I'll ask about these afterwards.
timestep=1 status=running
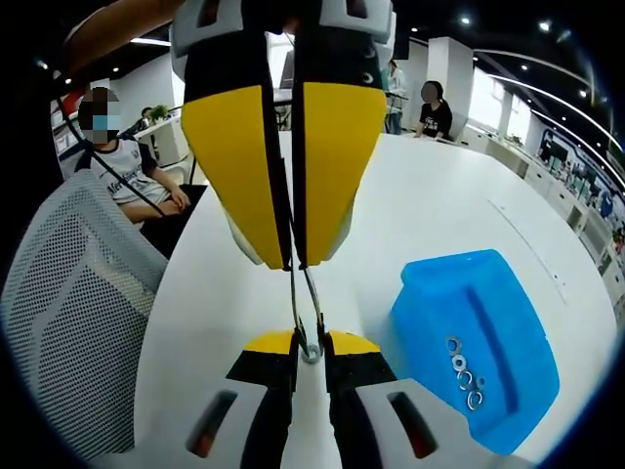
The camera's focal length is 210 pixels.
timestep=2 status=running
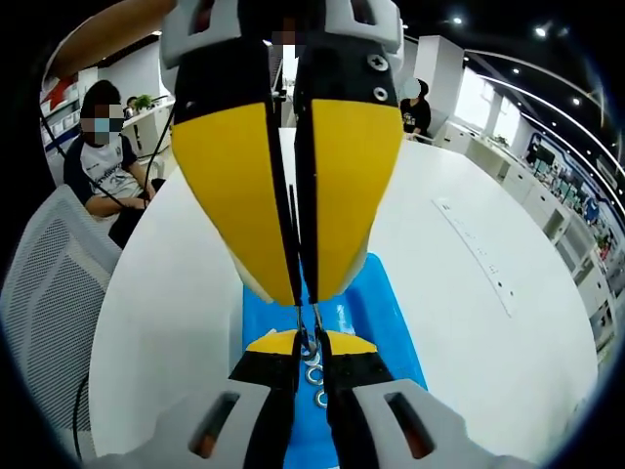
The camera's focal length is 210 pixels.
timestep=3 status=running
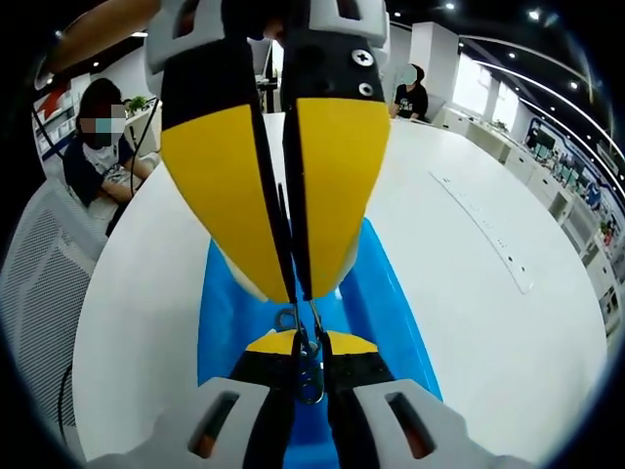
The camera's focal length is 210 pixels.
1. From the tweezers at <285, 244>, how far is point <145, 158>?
1.173 m
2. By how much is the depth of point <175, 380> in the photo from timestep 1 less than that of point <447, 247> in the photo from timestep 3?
0.110 m
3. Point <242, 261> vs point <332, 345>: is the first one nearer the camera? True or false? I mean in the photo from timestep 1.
false
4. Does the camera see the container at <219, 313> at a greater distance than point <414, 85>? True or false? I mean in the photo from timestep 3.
false
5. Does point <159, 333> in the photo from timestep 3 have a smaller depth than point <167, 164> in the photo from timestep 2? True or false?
true
